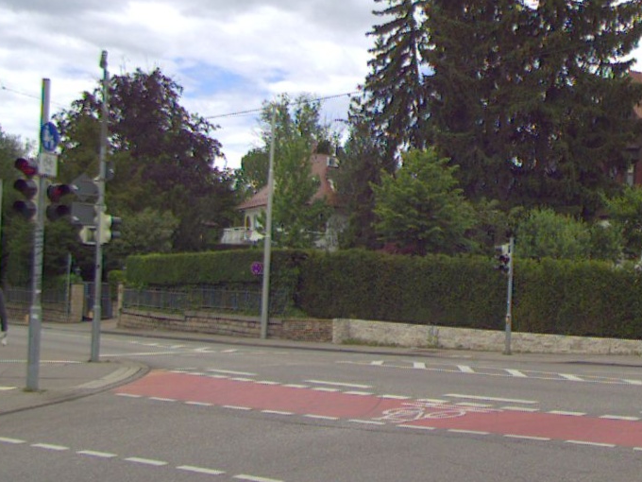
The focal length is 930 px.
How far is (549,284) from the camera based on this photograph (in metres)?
28.6

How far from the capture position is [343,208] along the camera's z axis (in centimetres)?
7032

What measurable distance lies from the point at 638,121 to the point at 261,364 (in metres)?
30.9

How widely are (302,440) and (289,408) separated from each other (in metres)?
2.42

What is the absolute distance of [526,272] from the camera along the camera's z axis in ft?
95.6

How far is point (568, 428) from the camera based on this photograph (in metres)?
9.46

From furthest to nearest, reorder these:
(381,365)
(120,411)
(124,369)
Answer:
(381,365) → (124,369) → (120,411)

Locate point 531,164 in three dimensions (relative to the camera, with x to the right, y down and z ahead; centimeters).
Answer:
(952, -330, 4135)

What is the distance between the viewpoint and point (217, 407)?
11.3 m

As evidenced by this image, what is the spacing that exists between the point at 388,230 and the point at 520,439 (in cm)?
2680

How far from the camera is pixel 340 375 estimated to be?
1495cm

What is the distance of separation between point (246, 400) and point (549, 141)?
3114 centimetres

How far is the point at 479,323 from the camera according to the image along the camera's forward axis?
2950cm

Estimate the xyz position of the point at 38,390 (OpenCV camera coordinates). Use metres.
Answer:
(-3.71, 1.92, 12.71)

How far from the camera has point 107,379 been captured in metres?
14.3

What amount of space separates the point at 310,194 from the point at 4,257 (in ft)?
64.2

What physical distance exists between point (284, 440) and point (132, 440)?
1454 mm

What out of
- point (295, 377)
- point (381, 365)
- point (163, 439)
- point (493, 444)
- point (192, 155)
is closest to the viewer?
point (493, 444)

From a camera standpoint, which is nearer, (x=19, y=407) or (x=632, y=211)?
(x=19, y=407)

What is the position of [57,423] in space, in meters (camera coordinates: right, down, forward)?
(-2.79, 1.89, 10.22)

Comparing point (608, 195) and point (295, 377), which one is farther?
point (608, 195)

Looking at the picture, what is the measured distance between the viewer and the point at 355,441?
28.5ft

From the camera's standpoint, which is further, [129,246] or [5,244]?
[5,244]
